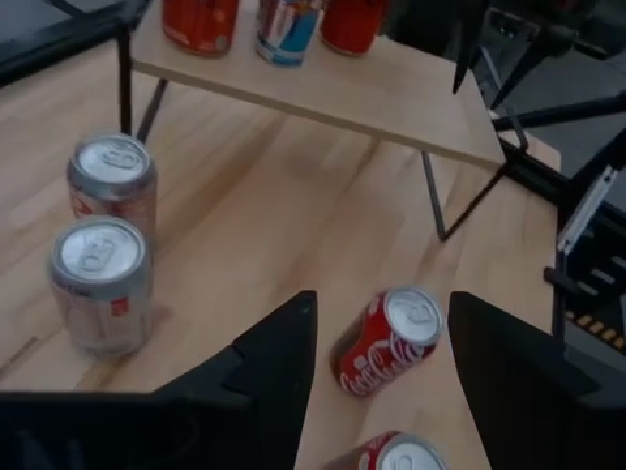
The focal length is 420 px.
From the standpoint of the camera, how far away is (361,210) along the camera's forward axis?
1.838 feet

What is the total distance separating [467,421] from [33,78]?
63.0cm

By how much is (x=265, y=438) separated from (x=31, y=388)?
360mm

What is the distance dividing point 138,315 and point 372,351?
0.601 feet

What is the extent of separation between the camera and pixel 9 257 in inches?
15.58

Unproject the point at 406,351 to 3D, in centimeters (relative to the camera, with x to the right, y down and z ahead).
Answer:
(7.3, 9.1, 32.4)

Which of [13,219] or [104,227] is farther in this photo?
[13,219]

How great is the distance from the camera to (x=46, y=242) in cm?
41.3

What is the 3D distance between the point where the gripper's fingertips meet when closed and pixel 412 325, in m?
0.233

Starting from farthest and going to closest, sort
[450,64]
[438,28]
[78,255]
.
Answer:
[438,28] > [450,64] > [78,255]

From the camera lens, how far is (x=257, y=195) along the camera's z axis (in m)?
0.523

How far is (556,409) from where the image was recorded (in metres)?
0.059

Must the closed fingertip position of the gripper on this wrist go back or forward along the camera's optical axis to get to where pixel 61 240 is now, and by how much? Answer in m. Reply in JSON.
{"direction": "forward", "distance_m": 0.182}

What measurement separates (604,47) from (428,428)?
37.8cm

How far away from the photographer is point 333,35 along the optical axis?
480 millimetres

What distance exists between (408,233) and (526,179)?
305 mm

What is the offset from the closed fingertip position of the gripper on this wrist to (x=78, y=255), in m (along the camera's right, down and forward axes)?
(-0.171, -0.007, 0.179)

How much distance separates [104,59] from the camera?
585 mm

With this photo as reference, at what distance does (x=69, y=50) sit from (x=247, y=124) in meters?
0.238

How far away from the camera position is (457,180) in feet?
2.180

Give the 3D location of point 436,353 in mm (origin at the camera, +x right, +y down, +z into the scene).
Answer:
(139, 133, 463)

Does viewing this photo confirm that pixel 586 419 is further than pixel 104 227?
No

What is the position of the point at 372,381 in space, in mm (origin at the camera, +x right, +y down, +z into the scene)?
(54, 131, 373)

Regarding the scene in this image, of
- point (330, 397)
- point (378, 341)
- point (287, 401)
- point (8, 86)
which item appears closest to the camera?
point (287, 401)

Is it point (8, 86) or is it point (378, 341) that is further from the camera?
point (8, 86)

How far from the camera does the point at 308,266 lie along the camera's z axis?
1.583ft

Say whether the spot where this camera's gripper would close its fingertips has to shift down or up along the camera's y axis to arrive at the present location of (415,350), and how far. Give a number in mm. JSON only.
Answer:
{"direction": "down", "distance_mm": 70}
